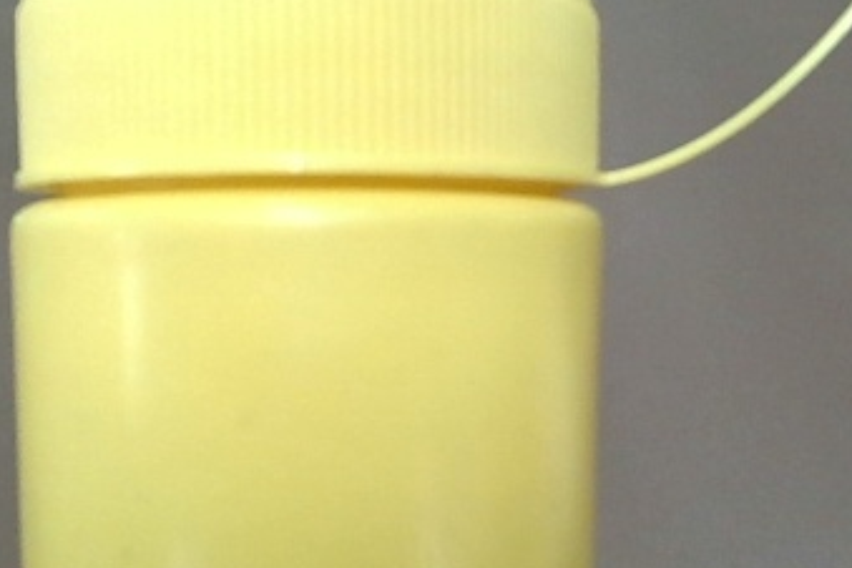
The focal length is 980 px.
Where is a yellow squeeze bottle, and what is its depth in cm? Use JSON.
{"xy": [305, 257], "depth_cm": 7.5}
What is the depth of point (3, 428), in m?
0.61
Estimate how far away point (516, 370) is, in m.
0.08
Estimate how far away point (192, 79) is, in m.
0.07
